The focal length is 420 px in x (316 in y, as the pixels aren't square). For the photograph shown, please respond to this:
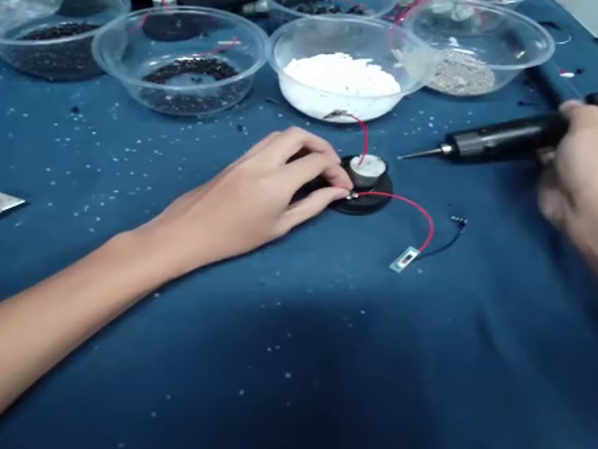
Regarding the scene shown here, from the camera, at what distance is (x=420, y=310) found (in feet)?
0.95

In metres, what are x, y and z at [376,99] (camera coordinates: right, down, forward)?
(0.071, -0.151, 0.361)

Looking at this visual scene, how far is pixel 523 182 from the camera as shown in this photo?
0.34 m

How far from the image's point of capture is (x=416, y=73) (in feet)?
1.27

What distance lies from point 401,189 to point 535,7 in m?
0.45

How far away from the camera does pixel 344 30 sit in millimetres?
390

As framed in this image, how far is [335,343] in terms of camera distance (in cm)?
27.2

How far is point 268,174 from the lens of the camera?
0.25 m

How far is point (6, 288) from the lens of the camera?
0.27m

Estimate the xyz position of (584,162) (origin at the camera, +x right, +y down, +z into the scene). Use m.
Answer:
(0.173, -0.051, 0.251)

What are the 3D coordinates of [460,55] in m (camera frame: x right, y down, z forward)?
(0.173, -0.238, 0.413)

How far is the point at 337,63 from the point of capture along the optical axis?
1.230ft

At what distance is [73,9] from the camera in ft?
1.26

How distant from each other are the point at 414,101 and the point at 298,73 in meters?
0.12
